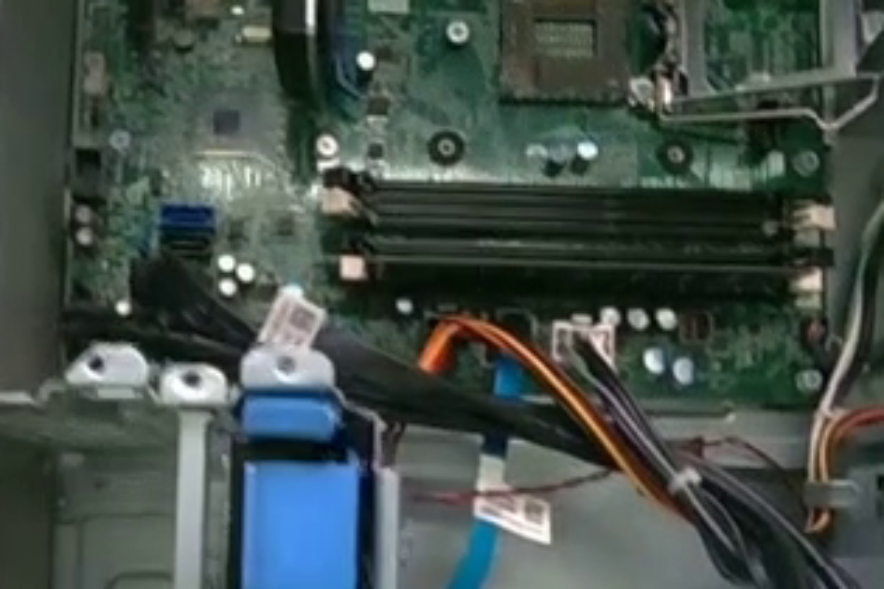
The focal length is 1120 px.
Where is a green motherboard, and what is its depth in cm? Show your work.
Location: (444, 32)
Endpoints: (82, 59), (820, 83)
Span in the image = sqrt((820 - 82)^2 + (83 - 59)^2) = 738 px
Physical span: about 23.2 cm
Distance = focal length * physical span / span in the image = 1120 * 23.2 / 738 = 35.2 cm
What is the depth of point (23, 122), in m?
0.290
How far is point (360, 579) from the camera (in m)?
0.217
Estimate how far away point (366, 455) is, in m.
0.221
